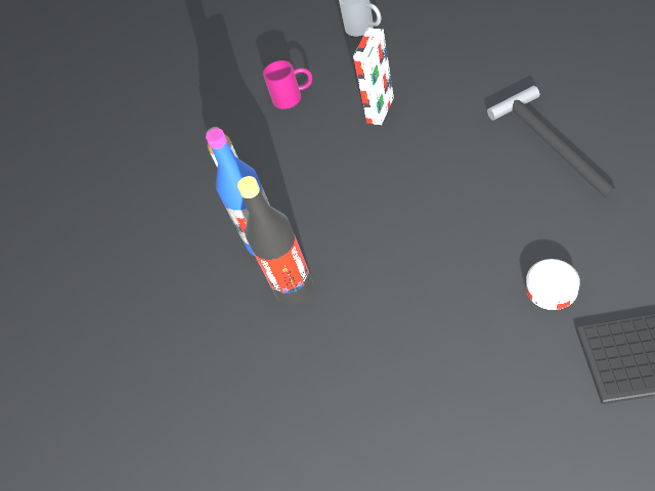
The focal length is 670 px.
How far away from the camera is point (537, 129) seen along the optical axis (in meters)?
1.325

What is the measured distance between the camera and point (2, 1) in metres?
2.073

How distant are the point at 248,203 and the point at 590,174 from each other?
2.123 feet

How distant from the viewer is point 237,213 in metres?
1.189

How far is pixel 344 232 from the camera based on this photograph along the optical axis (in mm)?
1296

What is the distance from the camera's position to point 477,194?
1.286m

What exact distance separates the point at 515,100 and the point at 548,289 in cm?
46.2

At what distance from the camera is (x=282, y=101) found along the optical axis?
1.517 metres

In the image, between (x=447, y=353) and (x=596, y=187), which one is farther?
(x=596, y=187)

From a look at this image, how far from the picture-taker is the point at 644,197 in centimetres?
120.8

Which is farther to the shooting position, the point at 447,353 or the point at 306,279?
the point at 306,279

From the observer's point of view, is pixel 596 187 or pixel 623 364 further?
pixel 596 187

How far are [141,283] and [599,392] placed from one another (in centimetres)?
85.4

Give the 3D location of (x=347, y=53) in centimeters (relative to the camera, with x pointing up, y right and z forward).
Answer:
(46.2, 4.8, 160.4)

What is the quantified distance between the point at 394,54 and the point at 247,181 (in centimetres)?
71.9

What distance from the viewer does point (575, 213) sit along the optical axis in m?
1.218

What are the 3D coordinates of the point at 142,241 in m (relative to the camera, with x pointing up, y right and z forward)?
(0.007, -0.384, 1.385)
